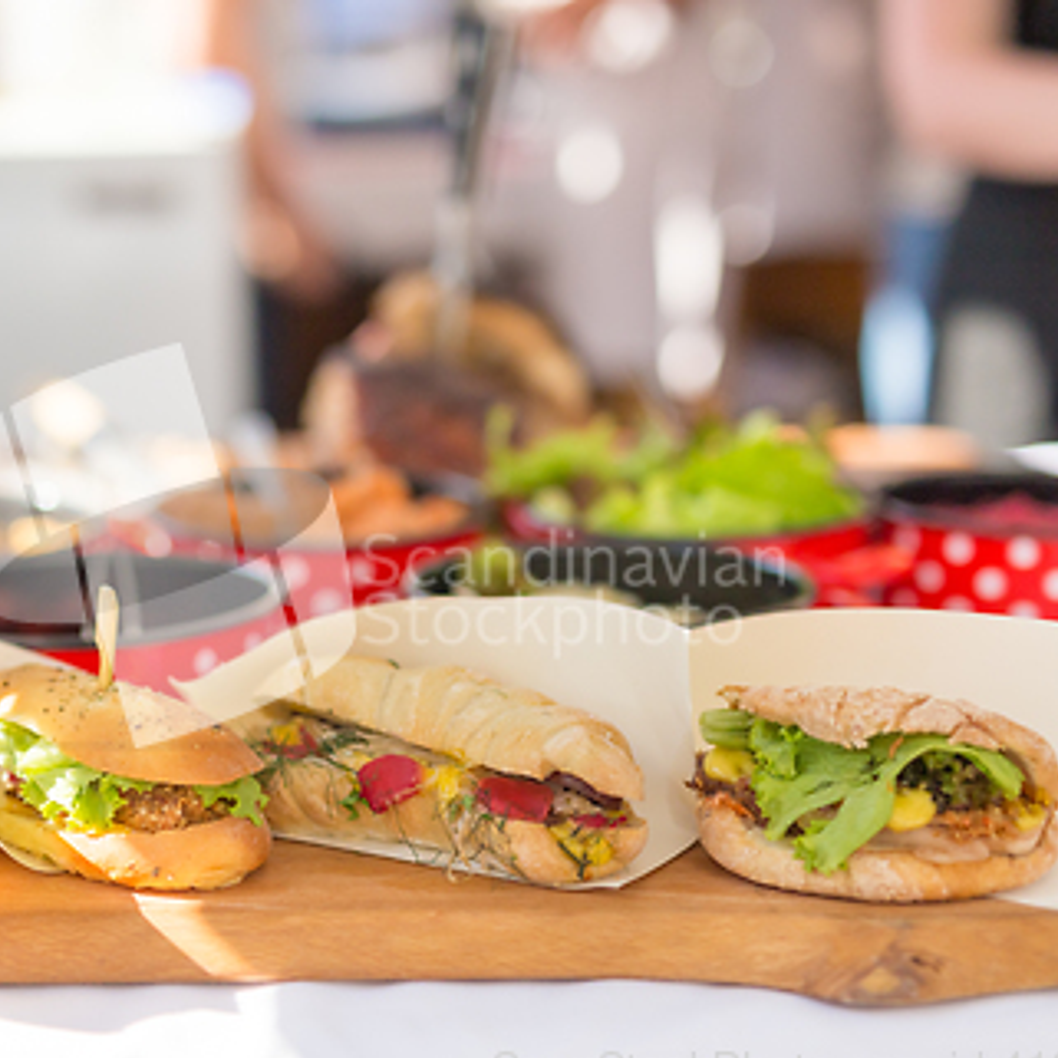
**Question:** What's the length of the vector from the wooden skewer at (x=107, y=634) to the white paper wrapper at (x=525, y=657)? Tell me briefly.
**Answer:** Roughly 16.6 centimeters in a straight line.

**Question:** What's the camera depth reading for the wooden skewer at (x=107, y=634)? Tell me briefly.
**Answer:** Roughly 68.6 centimeters.

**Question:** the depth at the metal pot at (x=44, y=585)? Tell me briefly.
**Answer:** That's 79.1 centimeters.

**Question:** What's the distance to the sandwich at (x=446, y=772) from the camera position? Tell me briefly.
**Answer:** It's 69.1 centimeters away.

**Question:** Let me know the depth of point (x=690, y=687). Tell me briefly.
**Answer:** The camera is 72.7 centimeters from point (x=690, y=687).

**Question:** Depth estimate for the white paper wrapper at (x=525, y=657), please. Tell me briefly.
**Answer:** The depth is 73.9 centimeters.

